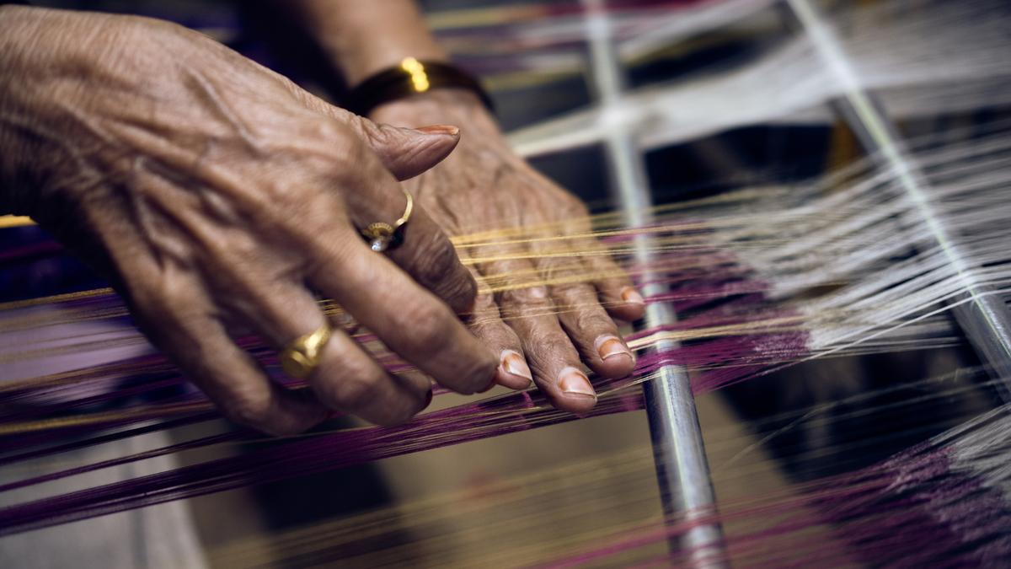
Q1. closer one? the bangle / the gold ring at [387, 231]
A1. The gold ring is closer.

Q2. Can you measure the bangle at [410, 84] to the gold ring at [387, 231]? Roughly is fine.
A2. I get 173 mm.

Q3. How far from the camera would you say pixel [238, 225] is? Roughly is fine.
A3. Roughly 226 mm.

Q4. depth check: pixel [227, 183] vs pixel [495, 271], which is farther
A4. Pixel [495, 271], it's more distant.

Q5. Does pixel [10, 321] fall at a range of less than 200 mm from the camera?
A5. no

